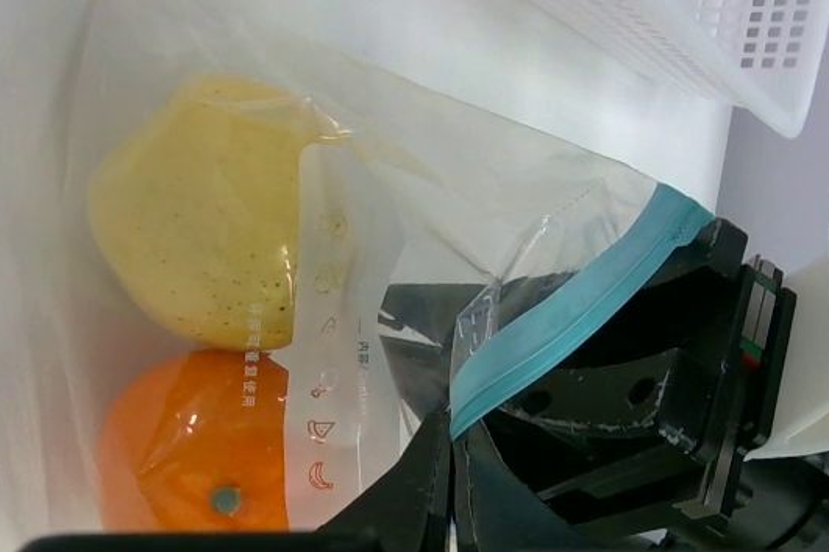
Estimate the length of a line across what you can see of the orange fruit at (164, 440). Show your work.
True size ≈ 5.6 cm
Edges: (98, 441), (281, 439)
Size in pixels = √((281 − 98)² + (441 − 439)²) = 183 px
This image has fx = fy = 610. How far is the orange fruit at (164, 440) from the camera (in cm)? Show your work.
Depth = focal length × true size ÷ size in pixels = 610 × 5.6 ÷ 183 = 18.7 cm
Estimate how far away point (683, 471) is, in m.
0.14
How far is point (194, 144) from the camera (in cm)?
17.4
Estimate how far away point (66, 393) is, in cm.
18.5
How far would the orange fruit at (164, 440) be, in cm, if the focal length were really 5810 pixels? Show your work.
Depth = focal length × true size ÷ size in pixels = 5810 × 5.6 ÷ 183 = 177.8 cm
